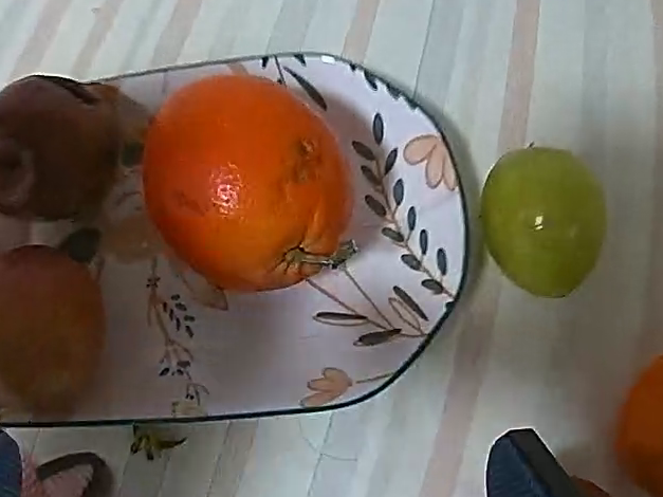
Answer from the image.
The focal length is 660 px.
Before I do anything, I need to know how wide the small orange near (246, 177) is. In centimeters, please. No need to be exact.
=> Just about 7 centimeters.
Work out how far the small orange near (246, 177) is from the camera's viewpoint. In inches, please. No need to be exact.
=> Roughly 8 inches from the viewpoint.
